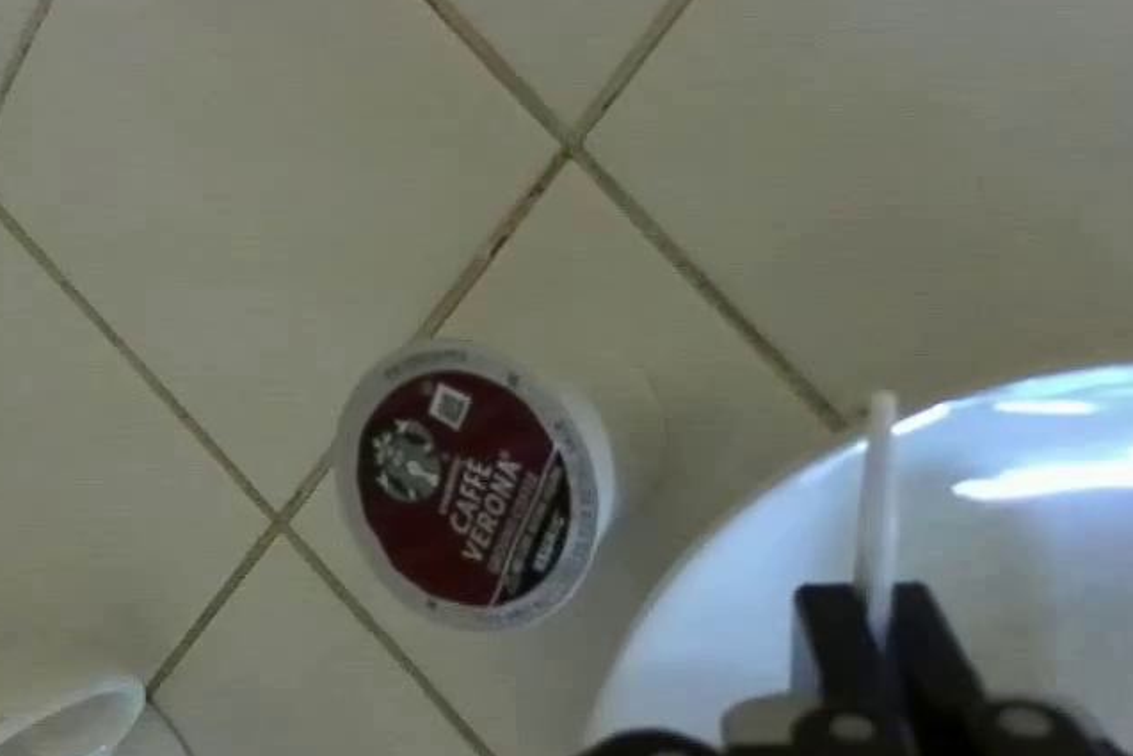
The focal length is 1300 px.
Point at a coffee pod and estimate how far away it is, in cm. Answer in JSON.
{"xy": [498, 447], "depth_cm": 21.3}
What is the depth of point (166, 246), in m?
0.289
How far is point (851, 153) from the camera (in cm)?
22.3
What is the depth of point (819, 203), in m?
0.228
